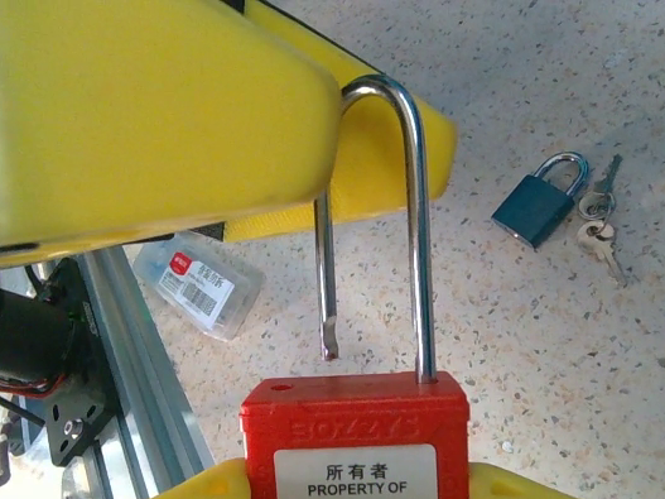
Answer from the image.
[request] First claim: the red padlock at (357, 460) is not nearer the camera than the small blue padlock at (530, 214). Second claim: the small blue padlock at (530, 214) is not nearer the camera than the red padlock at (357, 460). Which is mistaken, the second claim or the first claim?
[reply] The first claim
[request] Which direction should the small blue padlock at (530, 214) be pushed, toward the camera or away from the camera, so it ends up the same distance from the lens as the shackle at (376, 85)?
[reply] Toward the camera
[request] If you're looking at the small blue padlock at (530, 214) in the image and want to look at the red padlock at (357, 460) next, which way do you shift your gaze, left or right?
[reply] Left
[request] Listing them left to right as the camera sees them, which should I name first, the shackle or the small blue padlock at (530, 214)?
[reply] The shackle
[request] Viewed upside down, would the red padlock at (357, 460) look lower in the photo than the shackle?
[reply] No
